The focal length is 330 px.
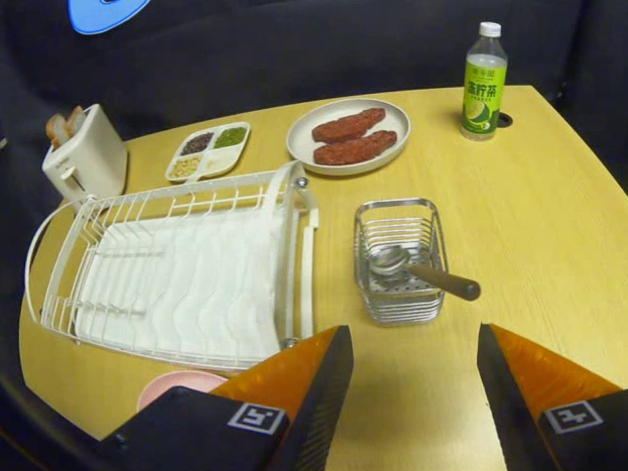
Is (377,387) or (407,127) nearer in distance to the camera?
(377,387)

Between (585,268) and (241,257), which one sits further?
(241,257)

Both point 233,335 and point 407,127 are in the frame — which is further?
point 407,127

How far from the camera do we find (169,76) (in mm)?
618

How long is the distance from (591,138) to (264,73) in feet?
2.767

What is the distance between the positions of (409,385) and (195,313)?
0.829 feet

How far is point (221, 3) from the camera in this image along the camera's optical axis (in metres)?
0.486

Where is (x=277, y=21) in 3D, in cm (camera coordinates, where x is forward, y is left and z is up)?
(52.9, 11.3, 46.8)

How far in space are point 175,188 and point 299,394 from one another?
38.5cm

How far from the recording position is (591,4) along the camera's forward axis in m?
0.371

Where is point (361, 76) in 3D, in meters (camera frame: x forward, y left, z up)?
(0.631, -0.081, 0.389)

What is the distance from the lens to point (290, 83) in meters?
0.648

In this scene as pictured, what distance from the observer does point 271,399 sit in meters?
0.091

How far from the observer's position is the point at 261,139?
22.58 inches

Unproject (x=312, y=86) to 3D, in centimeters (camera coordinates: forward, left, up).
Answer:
(65.4, 2.2, 36.4)

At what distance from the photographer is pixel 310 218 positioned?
416mm

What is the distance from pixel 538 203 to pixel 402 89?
468mm

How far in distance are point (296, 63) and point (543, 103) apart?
51.1 cm

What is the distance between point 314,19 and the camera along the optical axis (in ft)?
1.720

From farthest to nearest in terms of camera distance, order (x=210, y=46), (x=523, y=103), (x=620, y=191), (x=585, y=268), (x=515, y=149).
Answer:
(x=210, y=46) → (x=523, y=103) → (x=515, y=149) → (x=620, y=191) → (x=585, y=268)

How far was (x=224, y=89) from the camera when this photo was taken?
0.657 metres

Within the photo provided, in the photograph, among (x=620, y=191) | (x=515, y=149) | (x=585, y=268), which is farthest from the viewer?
(x=515, y=149)

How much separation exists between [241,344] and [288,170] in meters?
0.212
